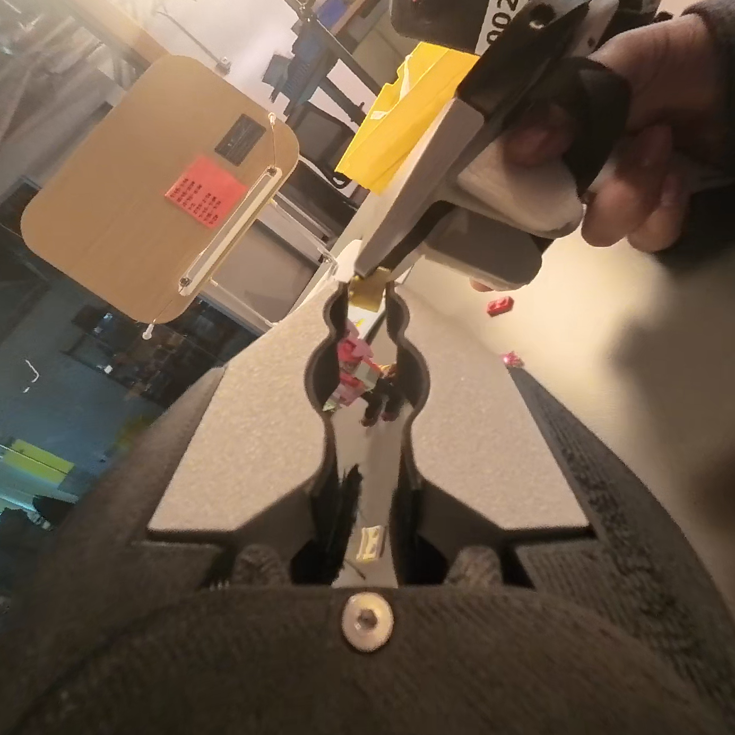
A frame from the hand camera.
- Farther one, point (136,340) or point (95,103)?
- Farther: point (136,340)
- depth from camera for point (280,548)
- It's about 0.070 m away.
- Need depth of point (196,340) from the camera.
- About 4.422 m.
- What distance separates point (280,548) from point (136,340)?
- Estimated: 5.244 m.
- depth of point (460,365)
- Close to 0.097 m.
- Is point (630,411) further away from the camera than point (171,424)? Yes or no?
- Yes.
